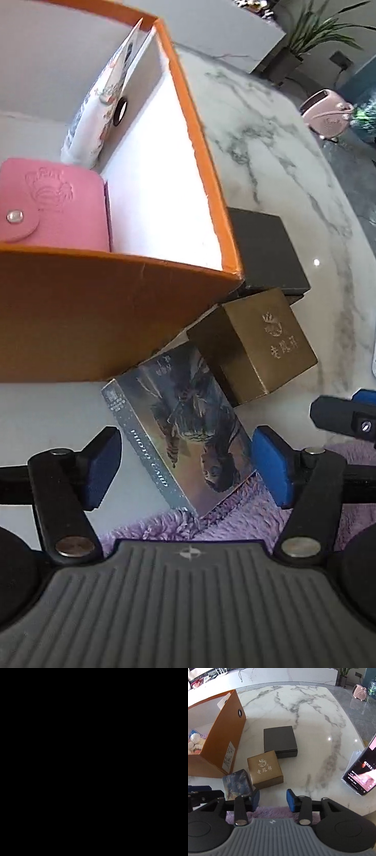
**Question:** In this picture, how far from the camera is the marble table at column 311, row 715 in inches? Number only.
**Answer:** 12.6

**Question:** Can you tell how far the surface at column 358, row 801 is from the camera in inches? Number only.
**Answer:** 7.7

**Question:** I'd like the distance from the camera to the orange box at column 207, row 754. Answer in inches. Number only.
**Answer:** 5.8

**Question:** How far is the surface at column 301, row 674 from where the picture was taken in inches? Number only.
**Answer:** 46.8

